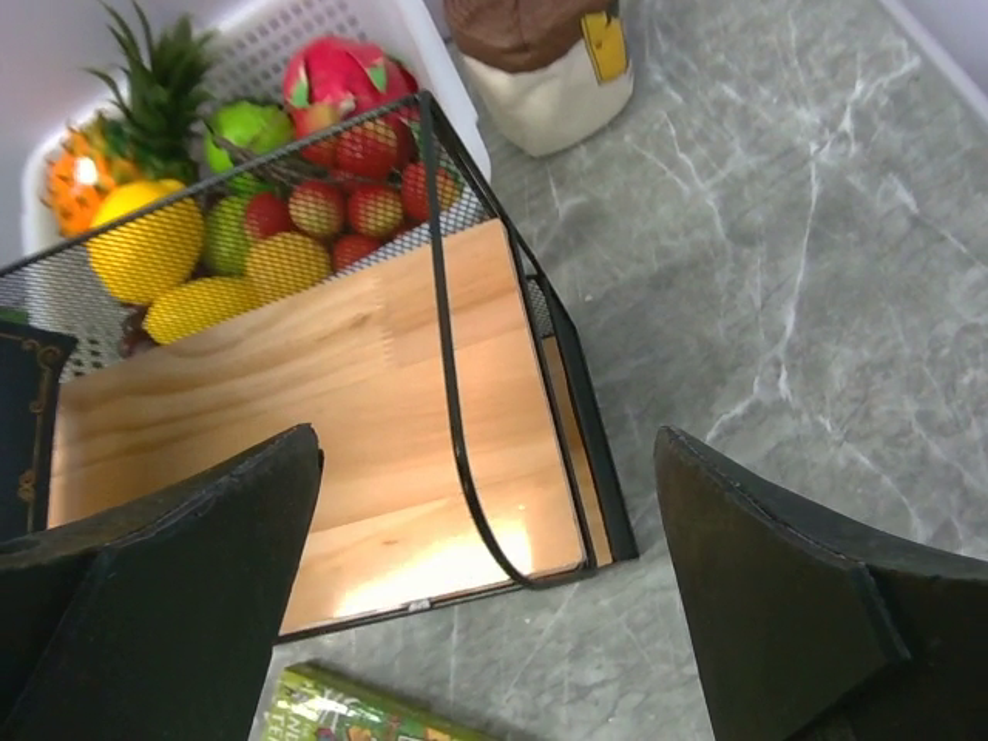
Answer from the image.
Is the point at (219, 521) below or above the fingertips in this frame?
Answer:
below
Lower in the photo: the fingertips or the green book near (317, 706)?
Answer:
the green book near (317, 706)
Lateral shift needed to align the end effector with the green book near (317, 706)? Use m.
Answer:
left 0.116m
